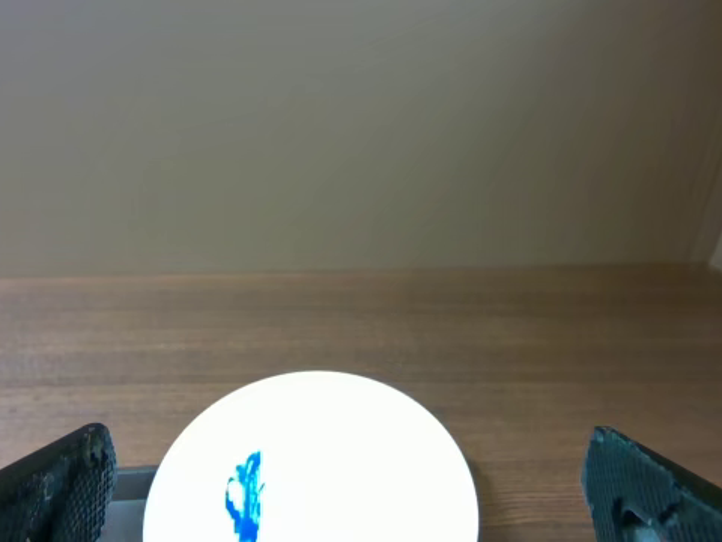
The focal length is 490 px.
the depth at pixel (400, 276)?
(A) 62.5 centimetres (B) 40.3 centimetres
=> (A)
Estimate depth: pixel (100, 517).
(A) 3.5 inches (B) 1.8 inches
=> (A)
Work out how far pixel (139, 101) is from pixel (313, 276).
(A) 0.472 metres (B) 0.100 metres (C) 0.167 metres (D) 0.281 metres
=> (D)
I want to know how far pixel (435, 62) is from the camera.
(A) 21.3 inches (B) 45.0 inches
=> (A)
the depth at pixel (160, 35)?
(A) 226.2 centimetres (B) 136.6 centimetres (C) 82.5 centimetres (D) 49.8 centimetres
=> (D)
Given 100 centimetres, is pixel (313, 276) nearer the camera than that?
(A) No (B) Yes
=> (B)
